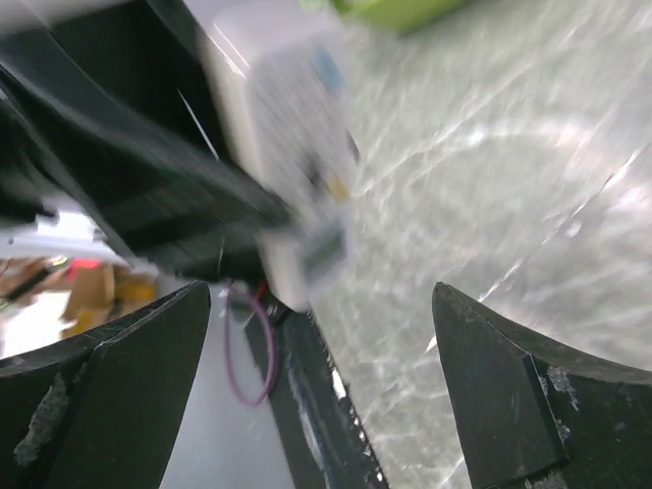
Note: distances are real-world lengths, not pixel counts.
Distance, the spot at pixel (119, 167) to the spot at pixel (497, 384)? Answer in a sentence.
The vector from the spot at pixel (119, 167) to the spot at pixel (497, 384) has a length of 6.1 in.

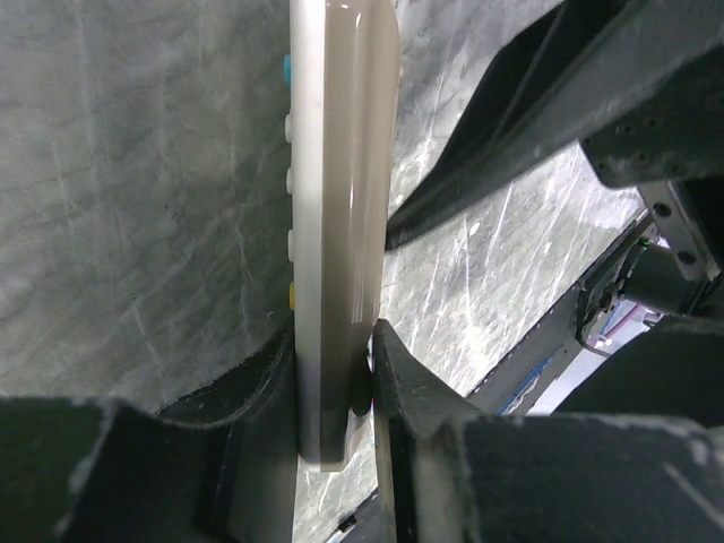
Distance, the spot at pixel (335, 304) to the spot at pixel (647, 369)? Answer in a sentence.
The vector from the spot at pixel (335, 304) to the spot at pixel (647, 369) has a length of 4.3 in.

